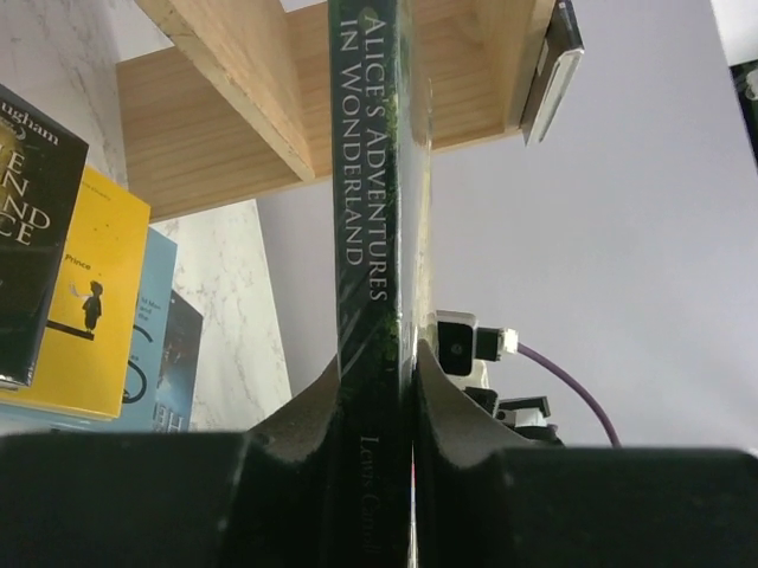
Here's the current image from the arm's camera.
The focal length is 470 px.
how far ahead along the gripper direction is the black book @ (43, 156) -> 0.222 metres
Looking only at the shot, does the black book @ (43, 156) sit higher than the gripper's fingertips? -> Yes
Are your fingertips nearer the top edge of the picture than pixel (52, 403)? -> Yes
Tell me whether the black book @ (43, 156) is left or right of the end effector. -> Left
